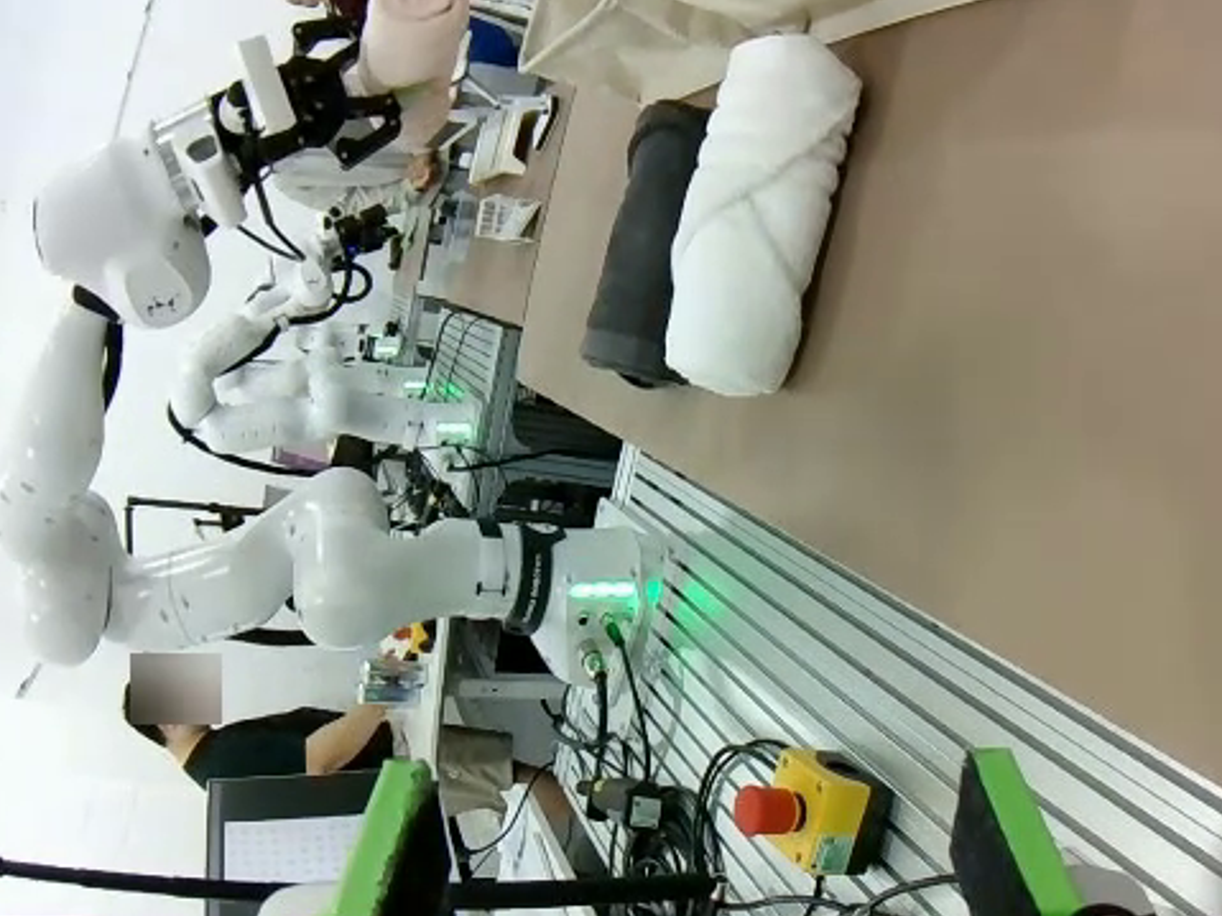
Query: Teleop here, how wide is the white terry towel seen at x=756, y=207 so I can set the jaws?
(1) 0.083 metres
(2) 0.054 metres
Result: 1
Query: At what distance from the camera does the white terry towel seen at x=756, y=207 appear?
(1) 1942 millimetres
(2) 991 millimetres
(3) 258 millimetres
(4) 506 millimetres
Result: 4
